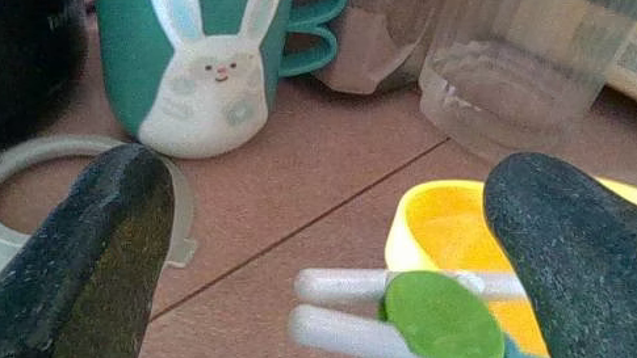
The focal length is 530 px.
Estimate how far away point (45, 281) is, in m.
0.06
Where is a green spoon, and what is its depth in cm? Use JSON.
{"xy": [439, 319], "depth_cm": 11.1}
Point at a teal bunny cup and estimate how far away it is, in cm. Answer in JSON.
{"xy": [202, 25], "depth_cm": 19.1}
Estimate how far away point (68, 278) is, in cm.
6.2
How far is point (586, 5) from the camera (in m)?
0.24
